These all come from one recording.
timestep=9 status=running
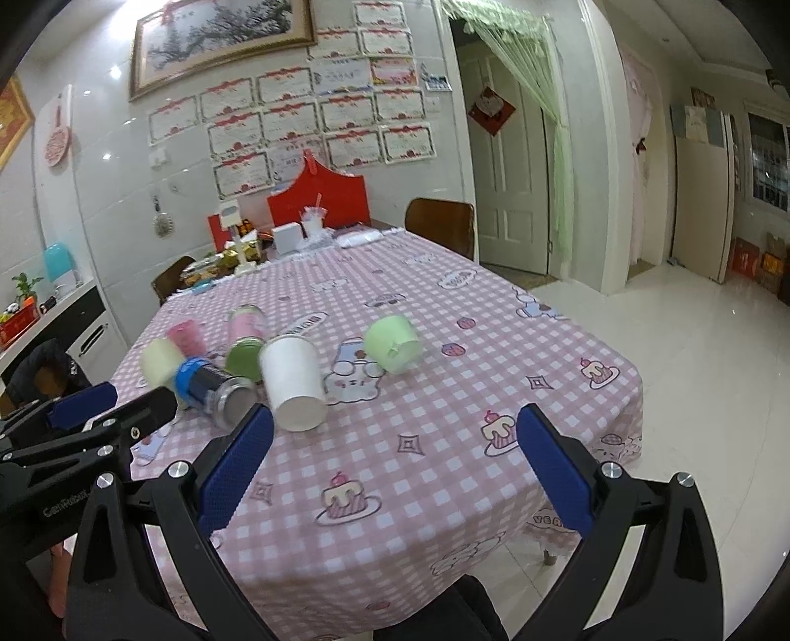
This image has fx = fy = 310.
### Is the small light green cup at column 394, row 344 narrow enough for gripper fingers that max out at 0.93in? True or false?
False

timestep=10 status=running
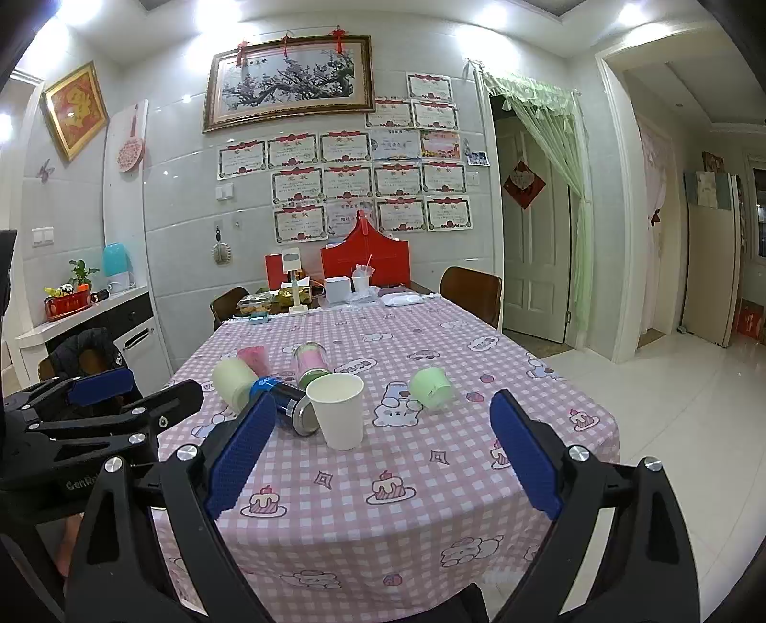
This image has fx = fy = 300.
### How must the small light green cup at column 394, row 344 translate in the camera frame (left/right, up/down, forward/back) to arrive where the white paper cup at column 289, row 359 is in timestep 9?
4.2in left / 0.6in down / 0.9in back

